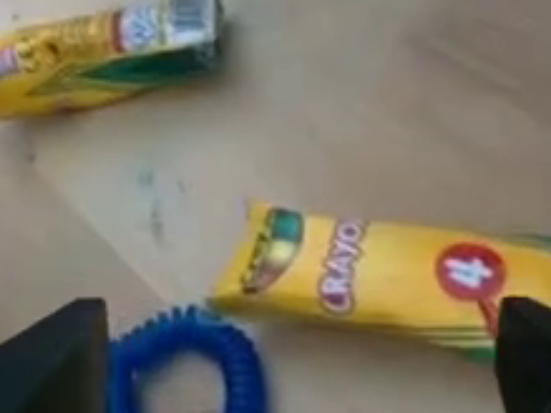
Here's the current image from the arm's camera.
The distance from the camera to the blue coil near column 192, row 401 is 21.0 cm.
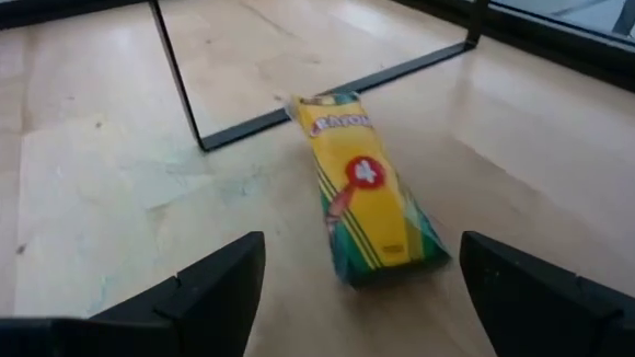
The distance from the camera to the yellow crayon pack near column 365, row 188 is 11.9 cm.
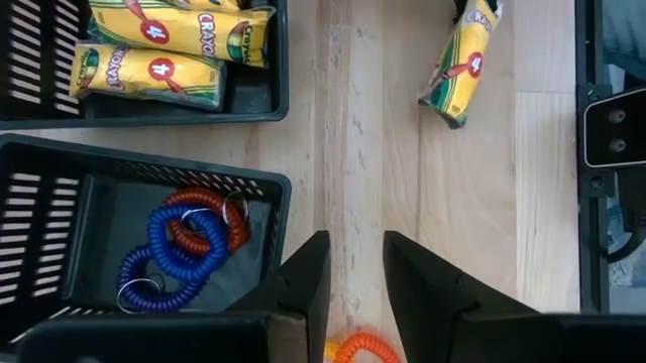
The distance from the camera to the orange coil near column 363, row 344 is 21.0 cm.
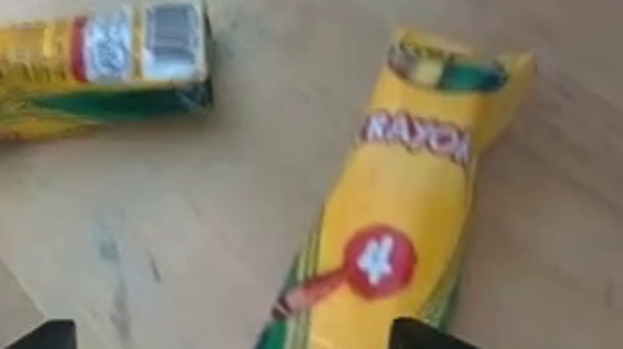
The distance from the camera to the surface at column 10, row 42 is 18.5 cm.
